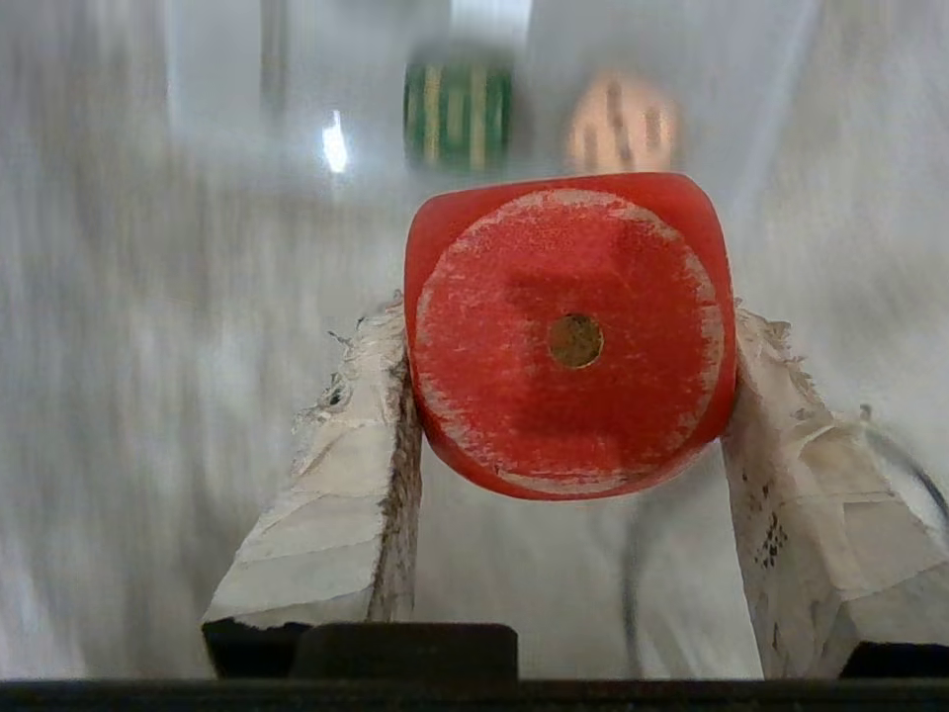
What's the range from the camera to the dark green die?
31.1 cm.
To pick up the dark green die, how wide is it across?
5.2 cm.
